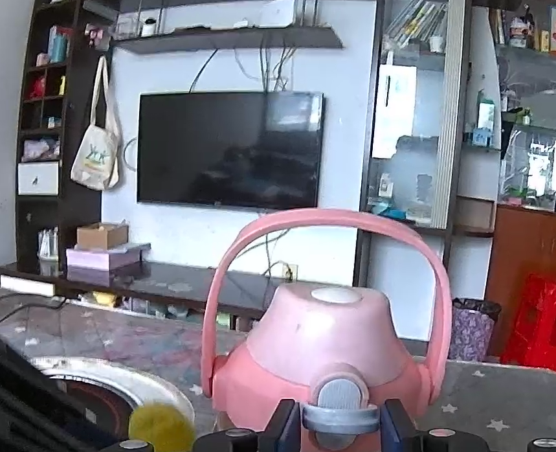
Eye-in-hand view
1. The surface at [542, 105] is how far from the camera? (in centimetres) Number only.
235.7
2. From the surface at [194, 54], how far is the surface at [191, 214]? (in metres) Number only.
0.932
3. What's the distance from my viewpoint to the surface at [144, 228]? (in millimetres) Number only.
2875
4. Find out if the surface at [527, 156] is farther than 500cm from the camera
no
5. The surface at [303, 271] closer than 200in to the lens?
yes
